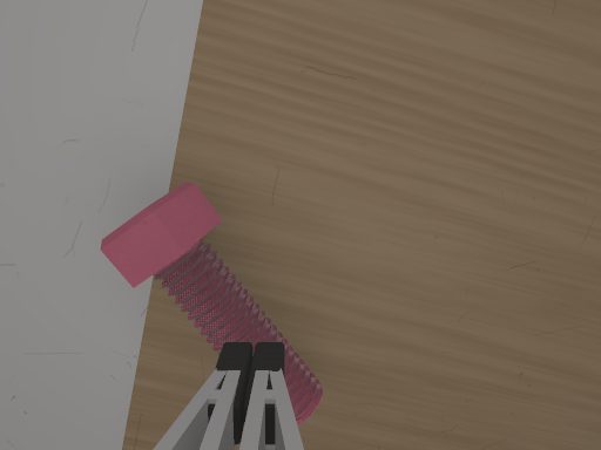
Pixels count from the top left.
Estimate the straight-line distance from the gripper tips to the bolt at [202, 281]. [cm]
3.1 centimetres.
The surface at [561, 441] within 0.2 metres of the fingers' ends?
Yes.
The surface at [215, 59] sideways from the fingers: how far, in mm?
14 millimetres to the left.
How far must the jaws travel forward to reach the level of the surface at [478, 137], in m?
0.043 metres.
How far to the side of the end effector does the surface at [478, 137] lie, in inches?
2.7 inches to the right.
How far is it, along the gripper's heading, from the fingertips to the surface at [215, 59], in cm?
4.3 centimetres.
